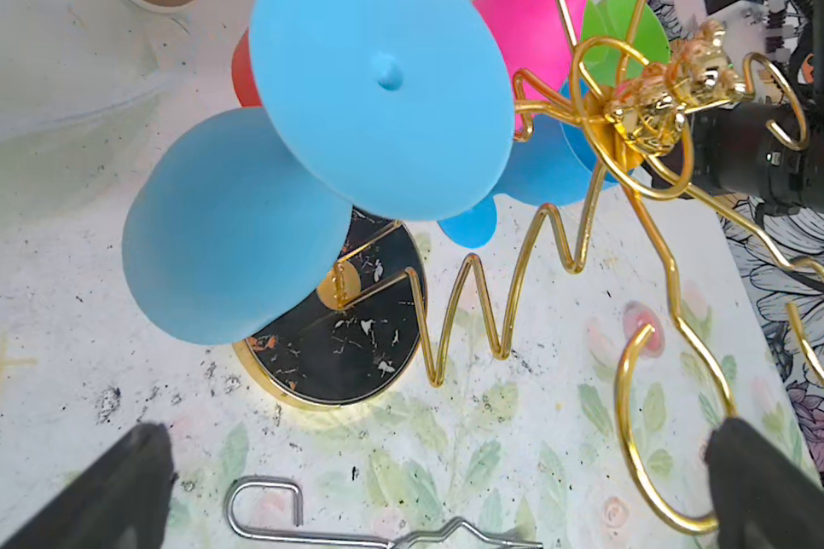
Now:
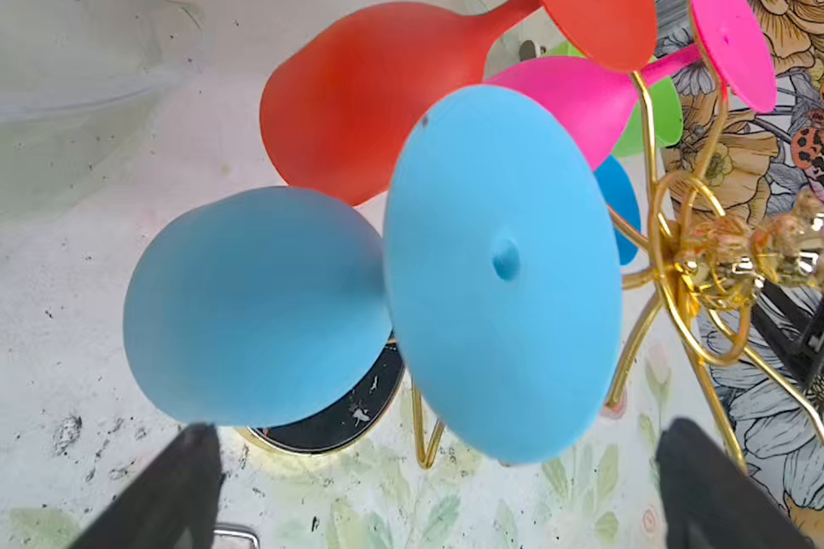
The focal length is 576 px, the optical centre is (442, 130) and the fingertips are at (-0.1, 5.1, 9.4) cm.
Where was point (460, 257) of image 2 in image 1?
[342, 79]
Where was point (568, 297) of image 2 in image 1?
[453, 99]
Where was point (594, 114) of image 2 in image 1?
[544, 25]
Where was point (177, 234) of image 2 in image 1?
[154, 181]
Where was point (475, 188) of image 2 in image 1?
[347, 18]
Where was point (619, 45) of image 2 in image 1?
out of view
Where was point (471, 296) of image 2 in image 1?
[361, 112]
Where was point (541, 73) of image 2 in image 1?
out of view
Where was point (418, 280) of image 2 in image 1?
[304, 105]
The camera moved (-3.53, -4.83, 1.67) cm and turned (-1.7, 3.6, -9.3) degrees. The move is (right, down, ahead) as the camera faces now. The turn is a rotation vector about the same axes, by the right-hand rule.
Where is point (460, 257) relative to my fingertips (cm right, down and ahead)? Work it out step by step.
Match in image 1: (342, 79)
Lens distortion: small
Corrected for the turn = (342, 79) rotated by (1.7, -3.6, 9.3) degrees = (315, 42)
Shift in y = 42 - 257 = -215 px
Pixels from centre = 42 - 130 = -88 px
Depth = (focal length × move down - pixels from centre × move ahead) / shift = (576 × (-4.83) - (-88) × 1.67) / (-215) = (-2782.08 - (-146.96)) / (-215) = -2635.12 / (-215) = 12.3 cm
Right of the camera ≈ 0.4 cm
Down from the camera ≈ 2.5 cm
From the fingertips = (right, down, depth) - fingertips = (0.4, 2.5, 12.3) - (-0.1, 5.1, 9.4) = (0.5, -2.6, 2.9) cm
Is that point where the fingertips would close? no
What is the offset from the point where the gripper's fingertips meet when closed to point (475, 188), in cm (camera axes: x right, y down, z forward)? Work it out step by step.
Match in image 1: (347, 18)
Lens distortion: small
Corrected for the turn = (347, 18) rotated by (1.7, -3.6, 9.3) degrees = (330, -18)
Shift in y = -18 - 188 = -206 px
Pixels from centre = -18 - 130 = -148 px
Depth = (focal length × move down - pixels from centre × move ahead) / shift = (576 × (-4.83) - (-148) × 1.67) / (-206) = (-2782.08 - (-247.16)) / (-206) = -2534.92 / (-206) = 12.3 cm
Right of the camera = (x - centre x) × depth / focal length = (475 - 442) × 12.3 / 576 = 0.7 cm
Down from the camera = (y - centre y) × depth / focal length = (188 - 130) × 12.3 / 576 = 1.2 cm
From the fingertips = (right, down, depth) - fingertips = (0.7, 1.2, 12.3) - (-0.1, 5.1, 9.4) = (0.8, -3.9, 2.9) cm
Is that point where the fingertips would close? no
